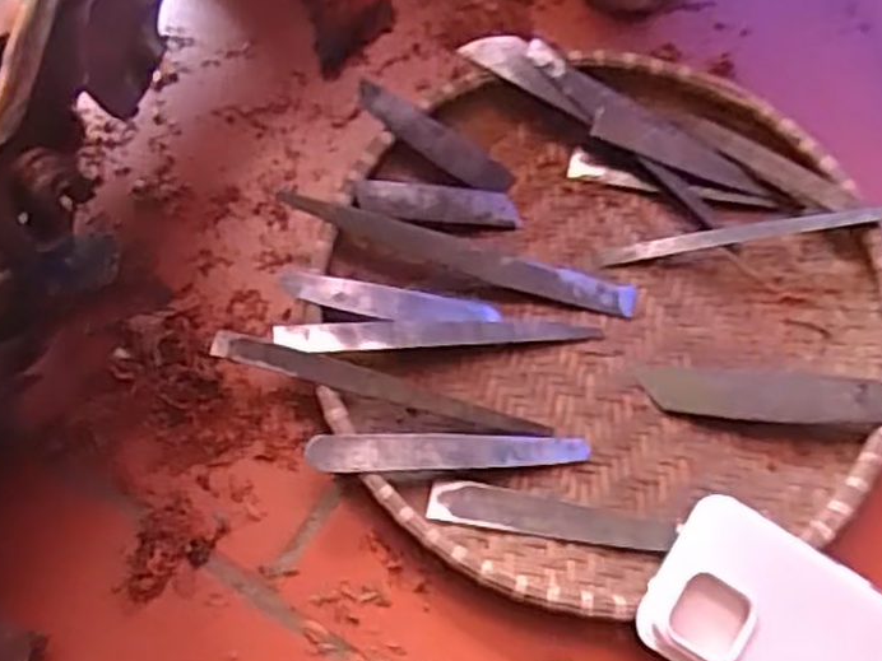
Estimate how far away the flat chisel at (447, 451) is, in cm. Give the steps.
Edges: (305, 453), (590, 453)
Real size ~ 16.0 cm
Apparent size = 590 - 305 = 285 px
Focal length ~ 900 px
Distance from the camera = focal length * real size / apparent size = 900 * 16.0 / 285 = 50.5 cm
